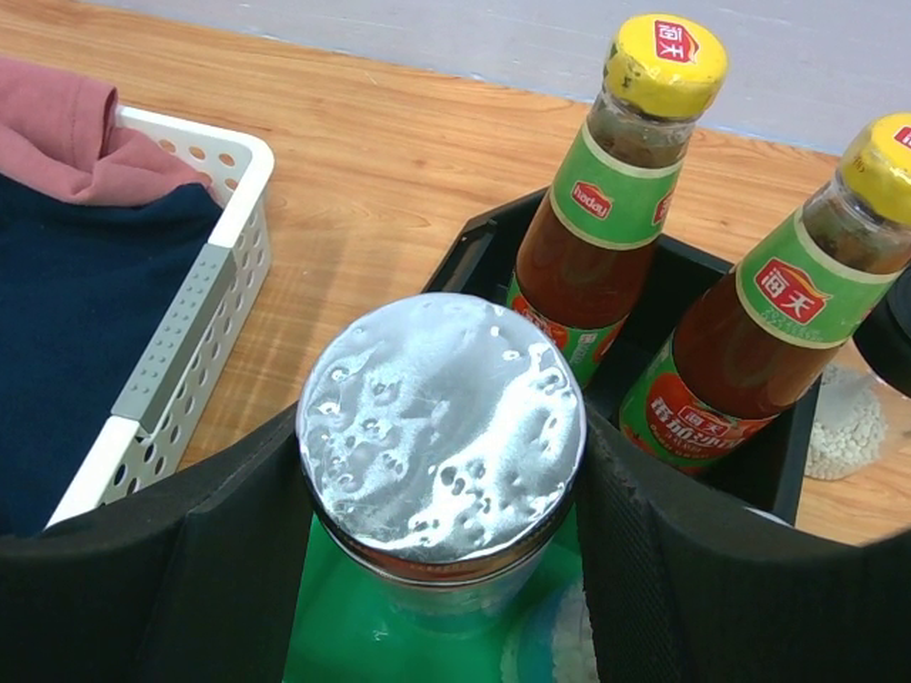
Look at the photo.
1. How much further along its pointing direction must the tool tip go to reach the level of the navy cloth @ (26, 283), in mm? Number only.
104
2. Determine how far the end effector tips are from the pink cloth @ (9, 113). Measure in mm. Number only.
267
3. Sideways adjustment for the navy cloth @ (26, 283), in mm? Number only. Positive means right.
-183
